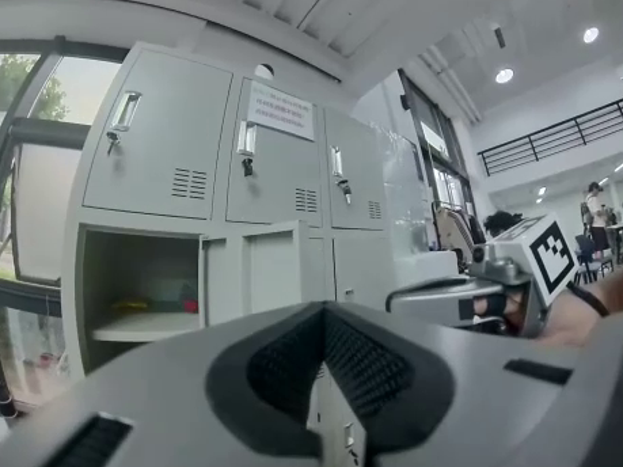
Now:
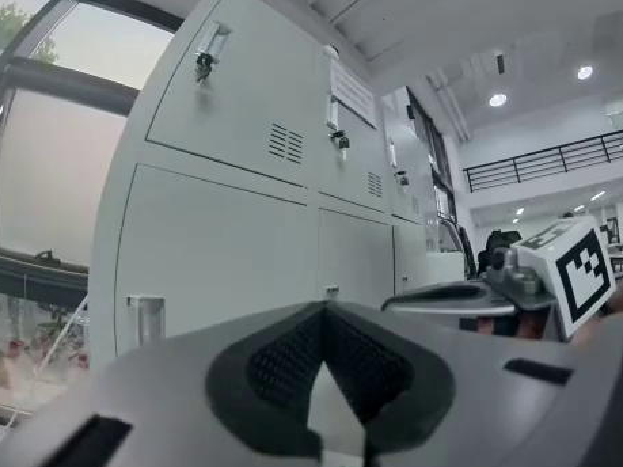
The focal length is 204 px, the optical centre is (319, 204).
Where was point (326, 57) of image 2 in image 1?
[247, 83]
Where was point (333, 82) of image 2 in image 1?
[252, 106]
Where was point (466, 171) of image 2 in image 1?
[481, 155]
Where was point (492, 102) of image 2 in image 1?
[498, 79]
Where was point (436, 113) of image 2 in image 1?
[441, 97]
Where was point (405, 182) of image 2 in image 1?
[347, 191]
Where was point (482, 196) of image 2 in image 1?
[500, 179]
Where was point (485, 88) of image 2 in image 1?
[489, 65]
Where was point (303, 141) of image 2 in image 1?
[207, 177]
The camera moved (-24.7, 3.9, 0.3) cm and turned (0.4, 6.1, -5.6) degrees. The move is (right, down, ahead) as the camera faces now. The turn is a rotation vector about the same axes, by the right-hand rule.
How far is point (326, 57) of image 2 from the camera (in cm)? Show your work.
In image 1: (247, 83)
Lens distortion: too large to triangulate
Depth ≈ 50.3 cm
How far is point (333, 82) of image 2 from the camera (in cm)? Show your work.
In image 1: (252, 106)
Lens distortion: too large to triangulate
Depth ≈ 49.7 cm
